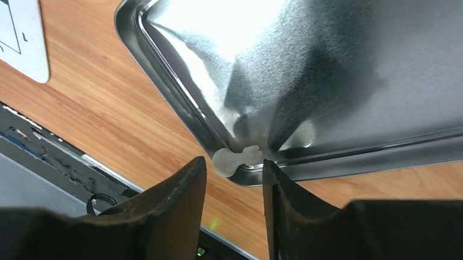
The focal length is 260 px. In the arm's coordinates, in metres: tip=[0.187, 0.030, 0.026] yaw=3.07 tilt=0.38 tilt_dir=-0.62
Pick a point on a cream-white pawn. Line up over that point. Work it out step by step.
Cream-white pawn: pixel (227, 160)
Spot straight below the gripper: (233, 161)
Gap right in the picture ≈ -0.004 m
Gap up in the picture ≈ 0.001 m
Picture right, in the arm's axes = (cos(yaw), sin(yaw)) = (cos(3.07), sin(3.07)) = (-0.997, 0.072)
Picture up, in the arm's axes = (-sin(yaw), cos(yaw)) = (-0.072, -0.997)
Move = gap right × picture right + gap up × picture up = -0.004 × (-0.997, 0.072) + 0.001 × (-0.072, -0.997) = (0.004, -0.001) m
Target = tip + move = (0.187, 0.030) + (0.004, -0.001) = (0.191, 0.029) m
Distance to move = √(0.004² + (-0.001)²) = 0.004 m
Lined up before the move (within 0.02 m)? 0.004 < 0.02, so yes
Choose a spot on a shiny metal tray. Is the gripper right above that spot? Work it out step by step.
Shiny metal tray: pixel (342, 77)
Spot straight below the gripper: (233, 161)
Gap right in the picture ≈ 0.048 m
Gap up in the picture ≈ 0.057 m
Picture right, in the arm's axes = (cos(yaw), sin(yaw)) = (cos(3.07), sin(3.07)) = (-0.997, 0.072)
Picture up, in the arm's axes = (-sin(yaw), cos(yaw)) = (-0.072, -0.997)
Move = gap right × picture right + gap up × picture up = 0.048 × (-0.997, 0.072) + 0.057 × (-0.072, -0.997) = (-0.052, -0.053) m
Target = tip + move = (0.187, 0.030) + (-0.052, -0.053) = (0.135, -0.023) m
Distance to move = √((-0.052)² + (-0.053)²) = 0.074 m
Lined up (within 0.02 m)? 0.074 ≥ 0.02, so no
